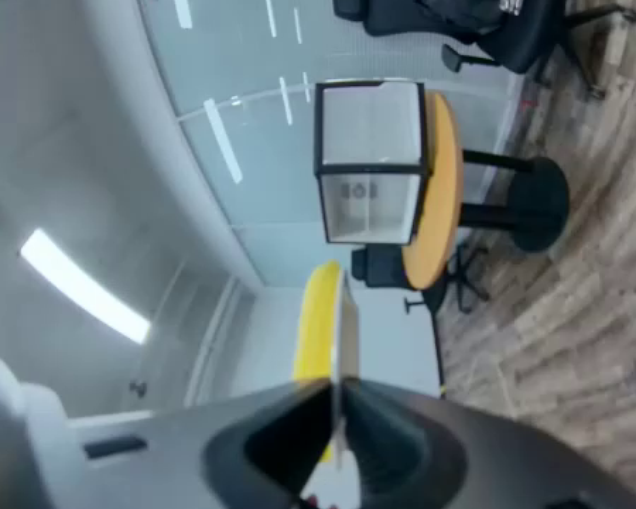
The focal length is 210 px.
what is distance of the surface at (x=229, y=214) to the camera
(Unit: m) Tell me briefly.
Roughly 2.03m.
camera to the surface at (x=236, y=286) distance pls
(Unit: m) Tell me briefly.
I'd estimate 2.88m.
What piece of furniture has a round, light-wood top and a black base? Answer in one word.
Table
Which is closer to the camera if you compare the point at (x=317, y=331) and the surface at (x=383, y=252)? Tell me briefly.
Closer: the point at (x=317, y=331)
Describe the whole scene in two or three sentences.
The view is turned on its side and shows an office-like room with frosted glass walls, a wood-look floor and a bright ceiling light. A round wooden-topped table holds a black-framed box with clear or white panels, and dark office chairs stand nearby. In the foreground, a dark gripper holds a yellow object with a pale flat side.
Check which of the surface at (x=190, y=279) and the surface at (x=458, y=310) is farther from the camera. Tell me briefly.
I'd go with the surface at (x=190, y=279).
